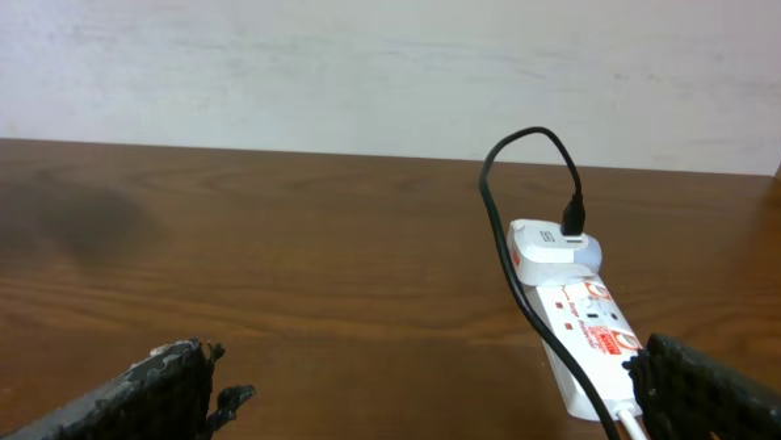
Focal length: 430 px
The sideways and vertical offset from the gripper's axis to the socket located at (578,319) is 11.7 centimetres right and 12.1 centimetres down.
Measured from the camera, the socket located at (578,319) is 31.0 centimetres away.
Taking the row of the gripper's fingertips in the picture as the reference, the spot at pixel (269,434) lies below it.
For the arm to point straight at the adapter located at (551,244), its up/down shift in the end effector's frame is 8.3 centimetres down.
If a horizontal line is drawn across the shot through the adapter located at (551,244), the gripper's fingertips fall below it.
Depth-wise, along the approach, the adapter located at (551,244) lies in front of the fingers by 22.7 centimetres.
